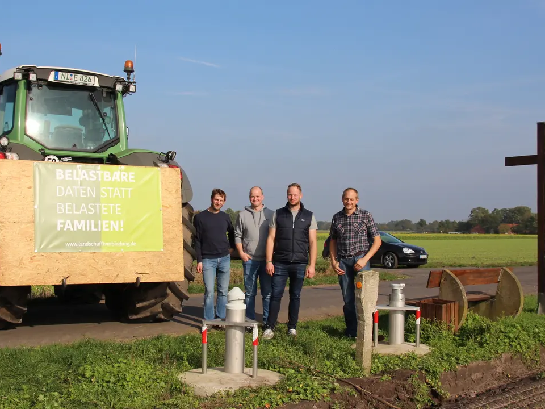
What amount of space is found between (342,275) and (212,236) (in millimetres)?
1866

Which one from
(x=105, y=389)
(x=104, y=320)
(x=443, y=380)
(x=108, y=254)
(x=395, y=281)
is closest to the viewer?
(x=105, y=389)

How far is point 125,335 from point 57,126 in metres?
2.93

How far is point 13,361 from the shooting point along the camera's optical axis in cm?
588

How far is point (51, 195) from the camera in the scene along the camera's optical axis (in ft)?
24.8

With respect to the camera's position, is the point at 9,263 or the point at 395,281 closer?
the point at 9,263

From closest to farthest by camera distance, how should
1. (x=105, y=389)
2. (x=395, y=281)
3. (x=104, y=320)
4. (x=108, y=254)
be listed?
(x=105, y=389), (x=108, y=254), (x=104, y=320), (x=395, y=281)

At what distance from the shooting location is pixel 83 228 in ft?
25.3

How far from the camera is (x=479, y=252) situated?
4125 centimetres

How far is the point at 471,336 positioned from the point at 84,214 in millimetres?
4911

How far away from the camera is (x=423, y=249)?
81.4ft

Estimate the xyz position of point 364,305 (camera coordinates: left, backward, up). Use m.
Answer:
(-0.88, -6.29, -0.97)

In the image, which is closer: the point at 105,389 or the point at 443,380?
the point at 105,389

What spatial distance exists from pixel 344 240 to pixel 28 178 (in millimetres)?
3826

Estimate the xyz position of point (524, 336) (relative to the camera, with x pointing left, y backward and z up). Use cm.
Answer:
(-306, -802, -160)

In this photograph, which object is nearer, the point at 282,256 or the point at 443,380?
the point at 443,380

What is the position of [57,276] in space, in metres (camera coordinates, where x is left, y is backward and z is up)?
(2.48, -7.49, -0.83)

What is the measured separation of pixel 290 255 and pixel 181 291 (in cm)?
167

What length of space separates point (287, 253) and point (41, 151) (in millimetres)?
3367

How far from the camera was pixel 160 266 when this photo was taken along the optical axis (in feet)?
26.6

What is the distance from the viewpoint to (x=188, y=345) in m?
6.98

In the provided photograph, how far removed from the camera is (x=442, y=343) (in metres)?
7.68

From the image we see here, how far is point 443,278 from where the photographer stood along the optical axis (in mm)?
8936
